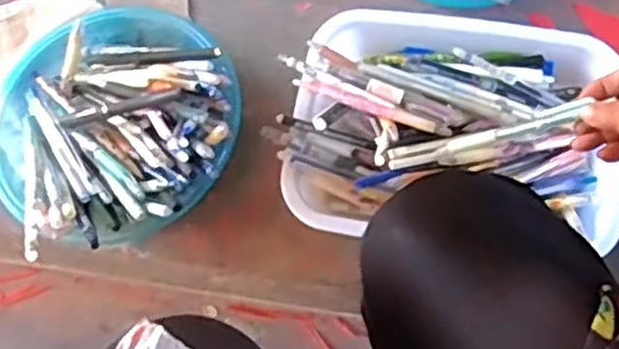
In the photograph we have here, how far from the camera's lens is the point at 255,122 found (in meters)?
0.747

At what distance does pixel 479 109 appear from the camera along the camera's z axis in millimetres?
630

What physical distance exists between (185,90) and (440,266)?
293mm

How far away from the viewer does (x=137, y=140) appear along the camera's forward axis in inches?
26.21

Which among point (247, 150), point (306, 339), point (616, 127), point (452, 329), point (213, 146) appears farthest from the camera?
point (306, 339)

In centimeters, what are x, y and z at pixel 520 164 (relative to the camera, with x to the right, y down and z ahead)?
(18.4, -0.9, 62.2)

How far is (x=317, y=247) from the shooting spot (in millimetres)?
699

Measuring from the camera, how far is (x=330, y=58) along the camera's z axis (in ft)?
2.180

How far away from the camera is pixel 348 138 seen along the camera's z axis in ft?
2.119

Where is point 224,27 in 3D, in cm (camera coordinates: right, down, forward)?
(-8.6, -15.4, 76.7)

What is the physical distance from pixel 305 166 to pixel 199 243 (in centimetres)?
14.5

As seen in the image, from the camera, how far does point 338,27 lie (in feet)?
2.236

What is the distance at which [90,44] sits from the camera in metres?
0.733

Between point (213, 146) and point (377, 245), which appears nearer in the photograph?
point (377, 245)

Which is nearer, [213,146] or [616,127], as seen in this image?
[616,127]

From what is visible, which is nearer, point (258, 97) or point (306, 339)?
point (258, 97)

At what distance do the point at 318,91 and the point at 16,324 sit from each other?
528 mm

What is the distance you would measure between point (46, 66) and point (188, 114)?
180mm

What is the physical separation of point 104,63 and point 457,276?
0.432 meters

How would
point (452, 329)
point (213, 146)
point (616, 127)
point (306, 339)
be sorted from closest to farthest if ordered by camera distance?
point (452, 329), point (616, 127), point (213, 146), point (306, 339)

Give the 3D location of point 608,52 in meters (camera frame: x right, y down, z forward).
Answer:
(0.272, -0.110, 0.632)

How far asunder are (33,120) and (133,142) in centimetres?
10.9

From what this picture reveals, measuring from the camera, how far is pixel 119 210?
25.23 inches
